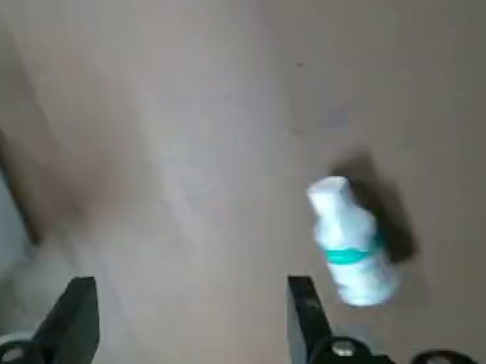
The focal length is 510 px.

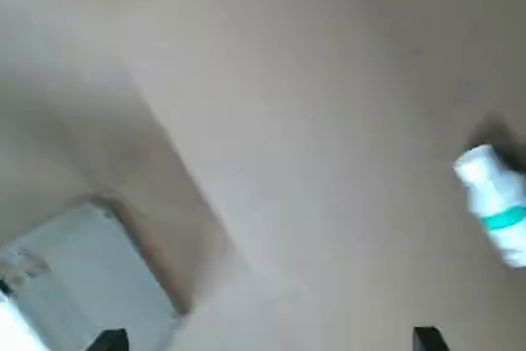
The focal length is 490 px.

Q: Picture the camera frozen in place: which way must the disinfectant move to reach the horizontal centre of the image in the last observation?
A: left
